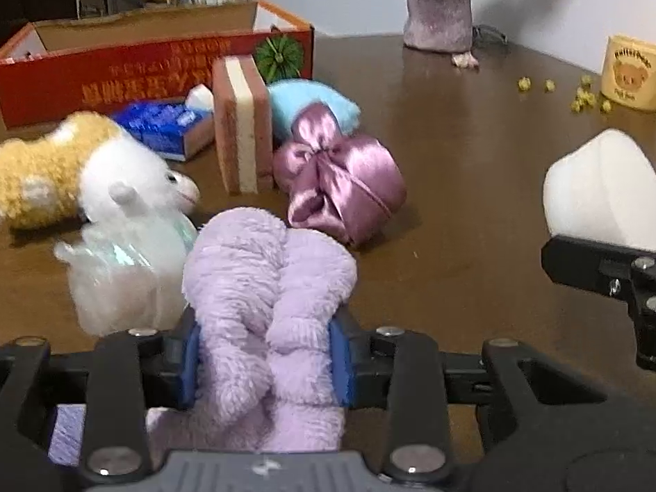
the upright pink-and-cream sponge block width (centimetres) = 3.7
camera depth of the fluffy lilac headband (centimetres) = 13.9
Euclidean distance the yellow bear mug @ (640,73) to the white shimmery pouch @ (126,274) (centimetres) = 62.5
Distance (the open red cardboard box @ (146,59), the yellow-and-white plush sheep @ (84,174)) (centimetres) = 22.2
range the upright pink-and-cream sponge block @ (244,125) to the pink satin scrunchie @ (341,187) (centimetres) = 8.3
